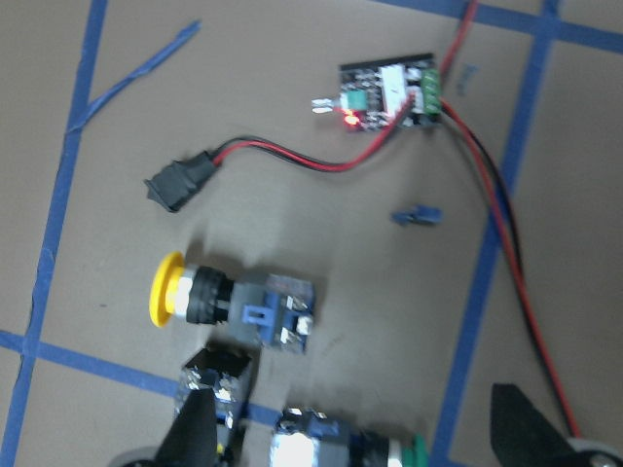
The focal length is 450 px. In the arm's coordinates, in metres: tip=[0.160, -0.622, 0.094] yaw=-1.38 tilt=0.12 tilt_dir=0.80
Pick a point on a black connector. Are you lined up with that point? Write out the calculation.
Black connector: pixel (171, 187)
Where the gripper would land: (349, 336)
Gap right in the image ≈ -0.093 m
Gap up in the image ≈ 0.083 m
Image right, in the arm's axes = (cos(yaw), sin(yaw)) = (cos(-1.38), sin(-1.38)) = (0.190, -0.982)
Image up, in the arm's axes = (-sin(yaw), cos(yaw)) = (0.982, 0.190)
Move = gap right × image right + gap up × image up = -0.093 × (0.190, -0.982) + 0.083 × (0.982, 0.190) = (0.064, 0.107) m
Goal = tip + move = (0.160, -0.622) + (0.064, 0.107) = (0.224, -0.515) m
Length of the move = √(0.064² + 0.107²) = 0.125 m
Lined up (within 0.02 m)? 0.125 ≥ 0.02, so no
